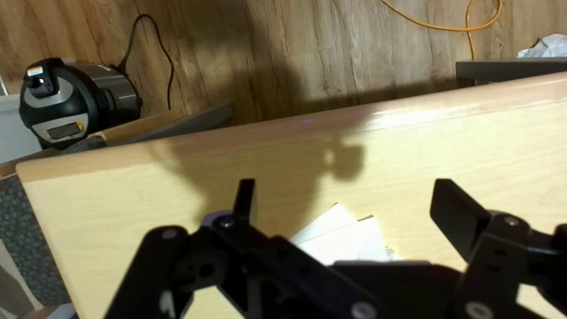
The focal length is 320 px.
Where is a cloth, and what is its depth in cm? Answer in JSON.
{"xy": [343, 241], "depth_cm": 40.5}
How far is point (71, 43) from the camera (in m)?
1.193
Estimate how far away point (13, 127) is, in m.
1.134
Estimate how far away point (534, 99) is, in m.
0.331
